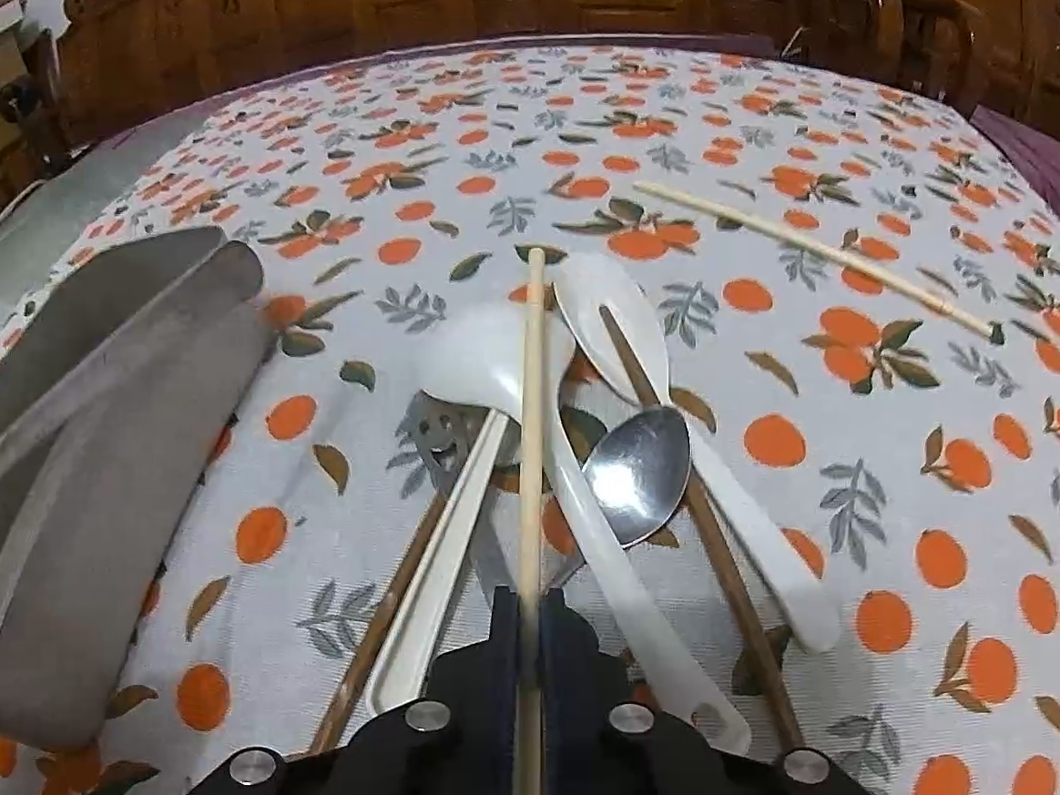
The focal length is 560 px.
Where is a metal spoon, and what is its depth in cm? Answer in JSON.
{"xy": [639, 468], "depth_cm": 15.3}
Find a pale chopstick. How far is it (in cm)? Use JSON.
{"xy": [533, 378], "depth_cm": 15.6}
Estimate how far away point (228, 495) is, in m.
0.179
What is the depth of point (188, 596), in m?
0.158
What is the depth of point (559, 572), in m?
0.153
